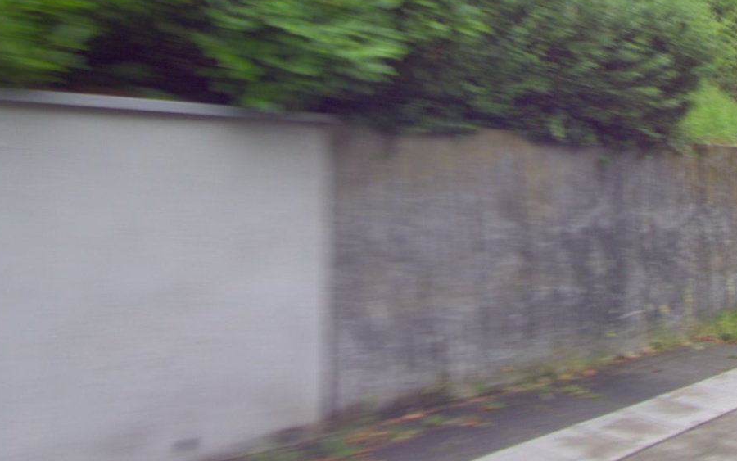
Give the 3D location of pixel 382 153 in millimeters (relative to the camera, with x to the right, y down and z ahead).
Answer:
(89, -451, 4918)

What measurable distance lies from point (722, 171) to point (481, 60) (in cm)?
383

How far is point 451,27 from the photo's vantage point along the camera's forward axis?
476 cm

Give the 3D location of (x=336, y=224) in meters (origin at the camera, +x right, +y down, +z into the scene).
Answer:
(-0.17, -0.03, 4.65)

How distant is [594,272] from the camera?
635cm

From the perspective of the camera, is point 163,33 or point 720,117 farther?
point 720,117

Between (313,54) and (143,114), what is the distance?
84 centimetres

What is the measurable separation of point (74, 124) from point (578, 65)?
3.45 metres

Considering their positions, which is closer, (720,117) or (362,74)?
(362,74)

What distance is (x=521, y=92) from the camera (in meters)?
5.78

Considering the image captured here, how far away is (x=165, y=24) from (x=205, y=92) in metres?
0.43

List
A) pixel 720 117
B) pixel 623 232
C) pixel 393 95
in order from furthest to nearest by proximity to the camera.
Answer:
pixel 720 117, pixel 623 232, pixel 393 95

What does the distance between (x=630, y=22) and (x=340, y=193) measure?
2780 mm

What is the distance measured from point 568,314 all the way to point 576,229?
62 centimetres

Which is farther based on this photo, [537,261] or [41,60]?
[537,261]

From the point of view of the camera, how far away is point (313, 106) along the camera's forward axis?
450cm

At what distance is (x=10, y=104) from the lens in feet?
11.4

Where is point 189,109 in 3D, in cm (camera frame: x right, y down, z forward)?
(-83, -55, 389)

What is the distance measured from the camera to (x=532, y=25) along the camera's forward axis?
5.66m

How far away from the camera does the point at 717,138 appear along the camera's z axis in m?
7.93

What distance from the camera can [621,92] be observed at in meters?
6.11

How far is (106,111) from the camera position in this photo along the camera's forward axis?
3705 millimetres

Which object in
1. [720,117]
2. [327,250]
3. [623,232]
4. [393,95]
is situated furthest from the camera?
[720,117]
